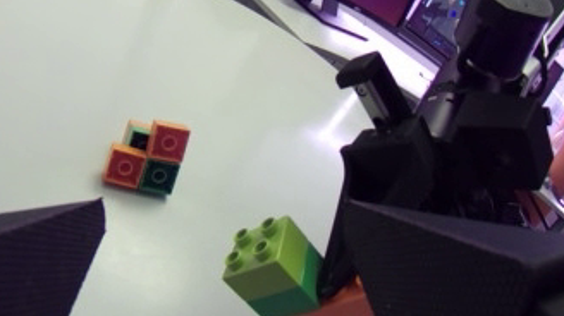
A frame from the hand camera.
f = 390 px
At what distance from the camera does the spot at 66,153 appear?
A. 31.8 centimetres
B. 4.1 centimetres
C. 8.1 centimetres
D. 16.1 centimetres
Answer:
A.
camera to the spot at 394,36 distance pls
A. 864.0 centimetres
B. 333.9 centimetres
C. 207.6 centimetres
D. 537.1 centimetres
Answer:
C.
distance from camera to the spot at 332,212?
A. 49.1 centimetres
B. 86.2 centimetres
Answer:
A.
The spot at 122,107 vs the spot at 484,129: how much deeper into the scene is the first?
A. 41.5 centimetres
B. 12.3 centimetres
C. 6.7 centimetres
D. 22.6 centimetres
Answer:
D.
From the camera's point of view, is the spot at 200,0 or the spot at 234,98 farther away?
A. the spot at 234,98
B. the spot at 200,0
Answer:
B.
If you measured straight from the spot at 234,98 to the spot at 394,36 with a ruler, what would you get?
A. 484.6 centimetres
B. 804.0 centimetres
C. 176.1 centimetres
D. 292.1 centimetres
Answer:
C.
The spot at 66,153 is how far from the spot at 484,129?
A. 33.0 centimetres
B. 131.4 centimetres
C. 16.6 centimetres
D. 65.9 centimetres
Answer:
A.
